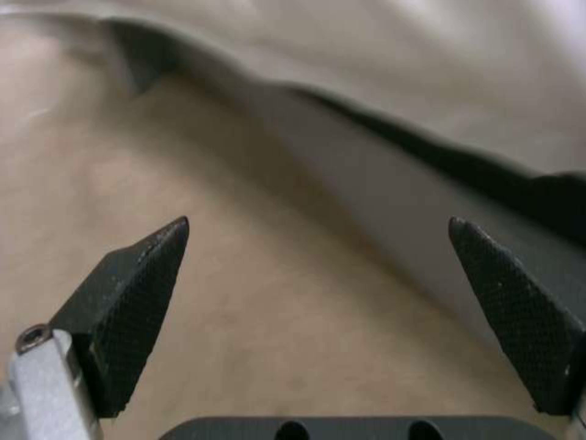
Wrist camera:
Query: Depth estimate for point <209, 214>, please. I need it in centimetres.
Result: Its depth is about 55.5 cm.
Query: So how far away from us is point <219, 367> in this picture? I need it in centimetres.
Result: Its depth is about 44.5 cm.
Query: How much further away from here is point <20, 185> than point <231, 265>? I need it in centimetres.
Result: 8.7 cm farther.
Query: Say whether point <66, 236> sits closer to the lens than point <25, 125> does.
Result: yes
Query: How much distance separates the camera from point <59, 167>? I need it in centimetres.
Result: It's about 61.3 cm away.
